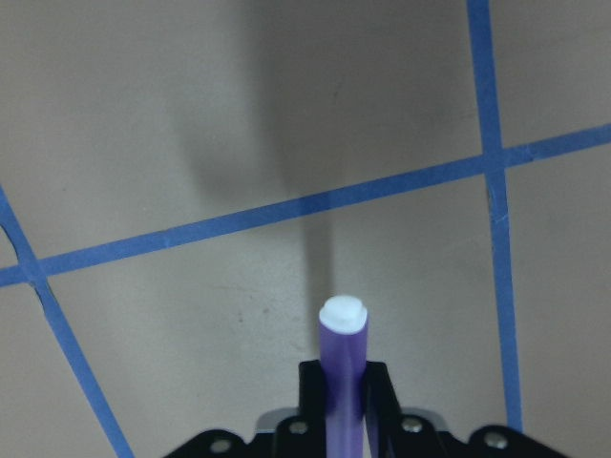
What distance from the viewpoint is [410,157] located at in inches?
8.71

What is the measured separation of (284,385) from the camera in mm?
264

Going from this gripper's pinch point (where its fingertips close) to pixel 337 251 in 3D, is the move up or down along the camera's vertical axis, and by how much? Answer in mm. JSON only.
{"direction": "up", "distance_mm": 46}

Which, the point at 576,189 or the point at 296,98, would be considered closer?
the point at 296,98

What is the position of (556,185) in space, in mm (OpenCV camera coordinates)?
(129, -24, 230)

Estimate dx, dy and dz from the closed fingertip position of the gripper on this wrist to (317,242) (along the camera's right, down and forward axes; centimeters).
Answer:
(-0.7, -5.1, 7.4)

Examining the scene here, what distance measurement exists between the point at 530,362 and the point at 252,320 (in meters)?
0.170

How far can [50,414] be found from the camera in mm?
262

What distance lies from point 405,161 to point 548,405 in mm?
189

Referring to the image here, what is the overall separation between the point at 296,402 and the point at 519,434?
0.586 ft

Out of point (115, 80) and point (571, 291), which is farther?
point (571, 291)

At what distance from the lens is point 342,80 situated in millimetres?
207

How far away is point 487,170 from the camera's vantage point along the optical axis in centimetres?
22.6

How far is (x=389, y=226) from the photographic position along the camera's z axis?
233 mm

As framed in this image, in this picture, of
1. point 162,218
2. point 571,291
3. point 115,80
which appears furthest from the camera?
point 571,291

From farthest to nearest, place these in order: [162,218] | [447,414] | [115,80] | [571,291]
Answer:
[447,414]
[571,291]
[162,218]
[115,80]

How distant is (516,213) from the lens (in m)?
0.235

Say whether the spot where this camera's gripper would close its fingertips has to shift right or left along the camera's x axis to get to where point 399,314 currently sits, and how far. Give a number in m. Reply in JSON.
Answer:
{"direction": "right", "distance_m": 0.039}

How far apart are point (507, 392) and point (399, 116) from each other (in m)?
0.186

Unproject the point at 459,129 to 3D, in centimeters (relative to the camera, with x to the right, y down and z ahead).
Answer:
(7.4, -5.0, 21.8)

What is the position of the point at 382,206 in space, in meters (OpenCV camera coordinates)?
(0.038, -0.013, 0.229)

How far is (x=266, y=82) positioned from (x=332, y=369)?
0.131m

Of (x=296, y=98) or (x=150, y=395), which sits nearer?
(x=296, y=98)

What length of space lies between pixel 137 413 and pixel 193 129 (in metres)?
0.174

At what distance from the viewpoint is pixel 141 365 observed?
0.254 metres

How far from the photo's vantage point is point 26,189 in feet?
0.709

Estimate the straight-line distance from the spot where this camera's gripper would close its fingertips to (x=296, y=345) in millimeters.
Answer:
97
